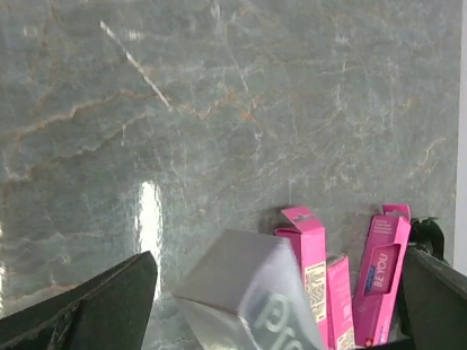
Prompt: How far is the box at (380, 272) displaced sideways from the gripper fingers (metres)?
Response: It's 0.119m right.

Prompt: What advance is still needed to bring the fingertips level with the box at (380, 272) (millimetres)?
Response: 192mm along the approach axis.

